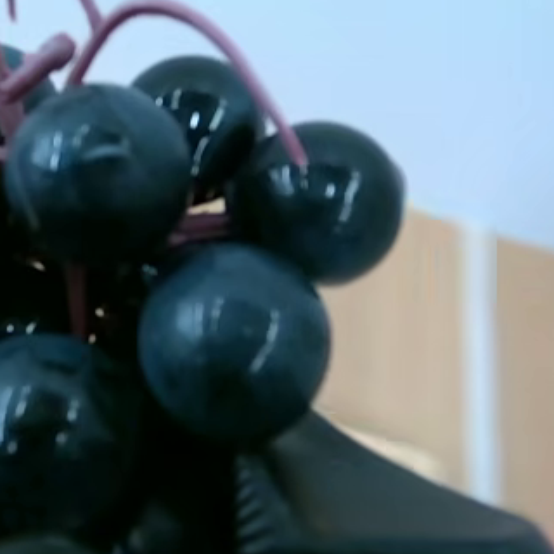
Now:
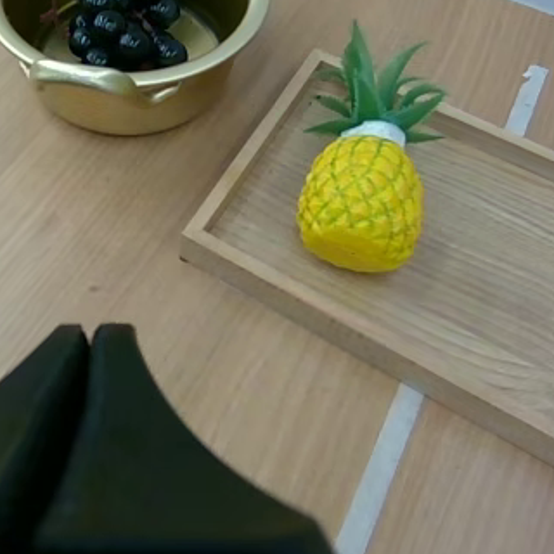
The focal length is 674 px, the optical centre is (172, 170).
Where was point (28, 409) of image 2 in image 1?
on the gripper
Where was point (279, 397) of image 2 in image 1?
out of view
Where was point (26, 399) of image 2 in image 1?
on the gripper
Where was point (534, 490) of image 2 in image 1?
out of view
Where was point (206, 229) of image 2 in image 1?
out of view
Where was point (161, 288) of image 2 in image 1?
out of view
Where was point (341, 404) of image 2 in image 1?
out of view
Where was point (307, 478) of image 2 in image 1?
out of view
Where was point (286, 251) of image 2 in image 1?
out of view
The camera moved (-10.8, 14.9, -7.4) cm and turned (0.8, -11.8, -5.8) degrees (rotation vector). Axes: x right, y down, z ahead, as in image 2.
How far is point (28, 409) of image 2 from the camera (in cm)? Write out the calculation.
Same point in image 1: it moves with the camera, so can't triangulate
Depth ≈ 8.0 cm
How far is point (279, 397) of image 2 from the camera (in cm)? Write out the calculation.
Same point in image 1: out of view, so can't triangulate
Depth ≈ 31.6 cm
